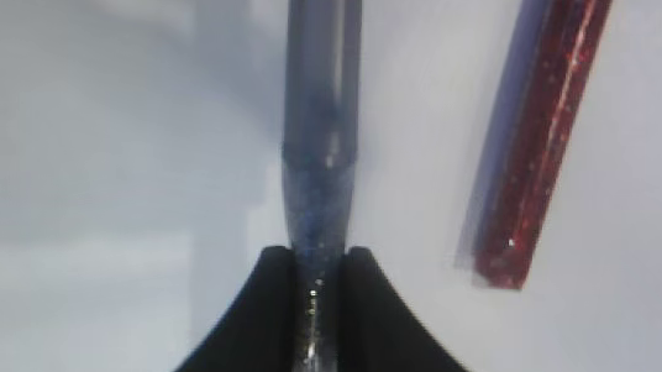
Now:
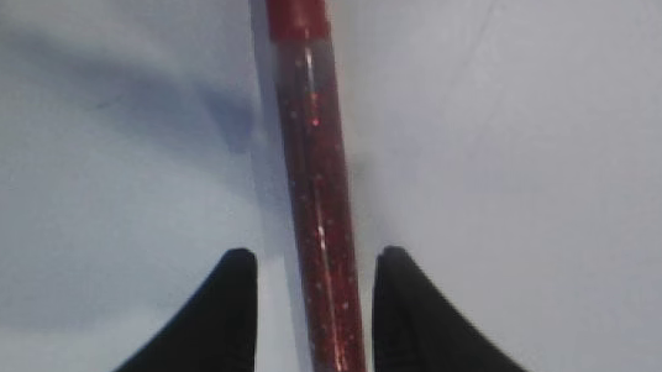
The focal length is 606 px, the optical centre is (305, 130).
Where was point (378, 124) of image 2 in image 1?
[620, 35]
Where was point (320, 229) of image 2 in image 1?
[552, 117]
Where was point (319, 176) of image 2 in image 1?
[572, 64]
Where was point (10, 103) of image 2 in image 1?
out of view
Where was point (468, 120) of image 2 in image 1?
out of view
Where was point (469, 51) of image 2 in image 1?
out of view
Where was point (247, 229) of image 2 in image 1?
[467, 105]
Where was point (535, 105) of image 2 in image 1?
out of view
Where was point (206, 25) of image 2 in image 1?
out of view
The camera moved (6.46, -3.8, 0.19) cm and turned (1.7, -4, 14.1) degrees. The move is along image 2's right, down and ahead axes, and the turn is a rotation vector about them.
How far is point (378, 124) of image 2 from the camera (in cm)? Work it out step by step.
Match in image 1: (620, 35)
Lens distortion: small
Corrected for the turn = (620, 35) rotated by (-1.7, 4, -14.1) degrees = (641, -31)
Disparity in x = 641 - 378 = 263 px
Pixels from centre = 641 - 305 = 336 px
Depth = (focal length * move right - pixels from centre * move ahead) / disparity = (606 * 6.46 - 336 * 0.19) / 263 = (3914.76 - 63.84) / 263 = 3850.92 / 263 = 14.6 cm
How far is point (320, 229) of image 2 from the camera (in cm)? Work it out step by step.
Match in image 1: (552, 117)
Lens distortion: small
Corrected for the turn = (552, 117) rotated by (-1.7, 4, -14.1) degrees = (593, 68)
Disparity in x = 593 - 320 = 273 px
Pixels from centre = 593 - 305 = 288 px
Depth = (focal length * move right - pixels from centre * move ahead) / disparity = (606 * 6.46 - 288 * 0.19) / 273 = (3914.76 - 54.72) / 273 = 3860.04 / 273 = 14.1 cm
